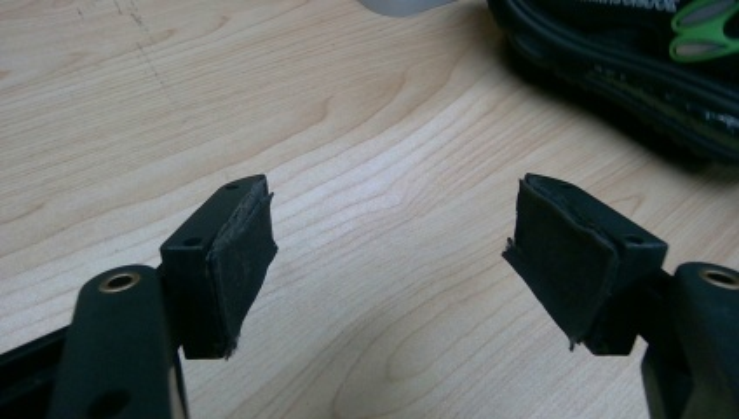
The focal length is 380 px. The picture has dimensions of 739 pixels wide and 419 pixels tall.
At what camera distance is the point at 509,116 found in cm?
21.0

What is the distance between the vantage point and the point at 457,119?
204mm

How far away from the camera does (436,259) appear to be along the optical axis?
6.12 inches

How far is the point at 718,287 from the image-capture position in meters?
0.064

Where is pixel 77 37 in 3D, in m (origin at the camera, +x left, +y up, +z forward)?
(0.165, 0.097, 0.211)

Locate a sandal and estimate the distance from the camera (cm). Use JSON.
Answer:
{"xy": [628, 60], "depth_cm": 17.9}

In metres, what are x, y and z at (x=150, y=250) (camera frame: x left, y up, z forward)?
(0.085, -0.016, 0.145)

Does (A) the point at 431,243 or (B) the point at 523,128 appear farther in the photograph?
(B) the point at 523,128

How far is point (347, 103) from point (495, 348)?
0.452 ft

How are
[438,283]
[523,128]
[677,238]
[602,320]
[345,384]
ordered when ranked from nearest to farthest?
[602,320]
[345,384]
[438,283]
[677,238]
[523,128]

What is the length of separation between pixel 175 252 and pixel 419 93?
173 mm

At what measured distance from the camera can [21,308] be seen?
12.9 centimetres

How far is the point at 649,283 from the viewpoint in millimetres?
71

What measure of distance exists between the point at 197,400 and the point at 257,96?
0.473 ft

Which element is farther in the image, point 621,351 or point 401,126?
point 401,126

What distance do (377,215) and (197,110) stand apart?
10.6 centimetres

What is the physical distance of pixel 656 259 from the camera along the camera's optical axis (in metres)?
0.069

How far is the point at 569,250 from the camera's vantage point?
0.266 feet
